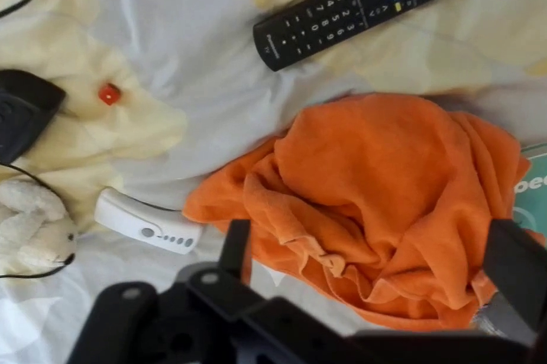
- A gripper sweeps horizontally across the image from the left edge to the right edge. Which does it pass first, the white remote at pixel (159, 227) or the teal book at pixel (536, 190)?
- the white remote
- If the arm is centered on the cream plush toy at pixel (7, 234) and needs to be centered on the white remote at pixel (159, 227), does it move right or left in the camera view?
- right
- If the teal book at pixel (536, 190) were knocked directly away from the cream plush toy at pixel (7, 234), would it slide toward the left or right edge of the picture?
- right
